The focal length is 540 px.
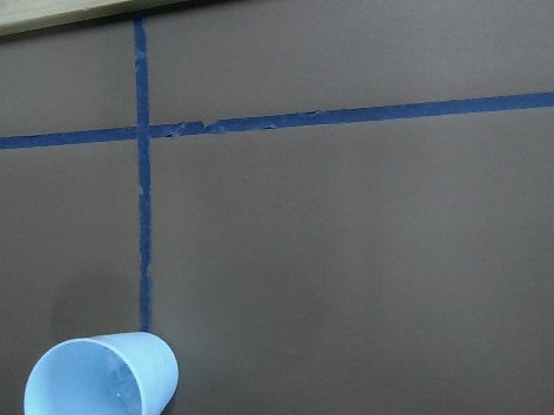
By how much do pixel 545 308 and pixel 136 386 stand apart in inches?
11.22

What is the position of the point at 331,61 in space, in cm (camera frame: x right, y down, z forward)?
(4.0, -10.6, 38.9)

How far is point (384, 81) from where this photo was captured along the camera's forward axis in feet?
1.25

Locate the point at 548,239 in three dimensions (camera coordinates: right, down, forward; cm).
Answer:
(17.8, 2.1, 35.8)

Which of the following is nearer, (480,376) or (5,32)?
(480,376)

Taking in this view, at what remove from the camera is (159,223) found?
40.6 centimetres

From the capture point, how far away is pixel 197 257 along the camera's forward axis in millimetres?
400

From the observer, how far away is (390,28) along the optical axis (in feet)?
1.25

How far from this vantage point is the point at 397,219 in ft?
1.23

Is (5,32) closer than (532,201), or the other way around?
(532,201)

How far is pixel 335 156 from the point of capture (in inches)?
15.16

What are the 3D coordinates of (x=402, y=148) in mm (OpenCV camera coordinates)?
(87, -41, 377)

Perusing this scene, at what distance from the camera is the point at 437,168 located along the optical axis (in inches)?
14.67

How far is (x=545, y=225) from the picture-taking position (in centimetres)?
35.9

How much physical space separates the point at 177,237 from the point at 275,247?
74 mm

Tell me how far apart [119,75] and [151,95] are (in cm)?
3.3

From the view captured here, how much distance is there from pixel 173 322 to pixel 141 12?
240 mm

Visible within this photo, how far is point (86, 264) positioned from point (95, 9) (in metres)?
0.20

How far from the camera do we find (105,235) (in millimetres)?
414

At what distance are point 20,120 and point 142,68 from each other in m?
0.11

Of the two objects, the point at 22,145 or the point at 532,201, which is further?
the point at 22,145
